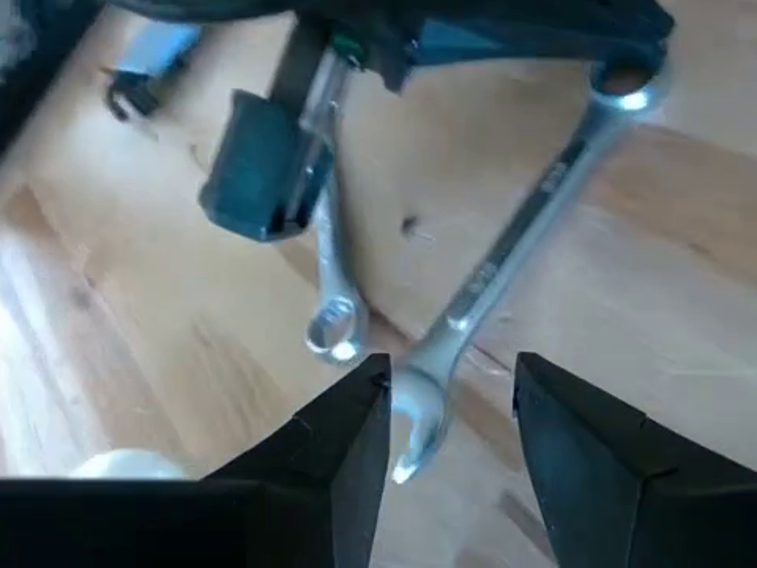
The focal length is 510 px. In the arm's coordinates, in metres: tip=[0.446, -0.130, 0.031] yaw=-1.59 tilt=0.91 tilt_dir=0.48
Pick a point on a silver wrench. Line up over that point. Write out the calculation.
Silver wrench: at (511, 251)
Going straight down, the gripper lands at: (519, 404)
Offset right in the image ≈ 0.003 m
Offset up in the image ≈ 0.044 m
Image right, in the arm's axes = (cos(yaw), sin(yaw)) = (cos(-1.59), sin(-1.59)) = (-0.019, -1.000)
Image up, in the arm's axes = (-sin(yaw), cos(yaw)) = (1.000, -0.019)
Move = offset right × image right + offset up × image up = 0.003 × (-0.019, -1.000) + 0.044 × (1.000, -0.019) = (0.044, -0.004) m
Goal = tip + move = (0.446, -0.130) + (0.044, -0.004) = (0.490, -0.134) m
Distance to move = √(0.044² + (-0.004)²) = 0.044 m
Lined up already (within 0.02 m)? 0.044 ≥ 0.02, so no
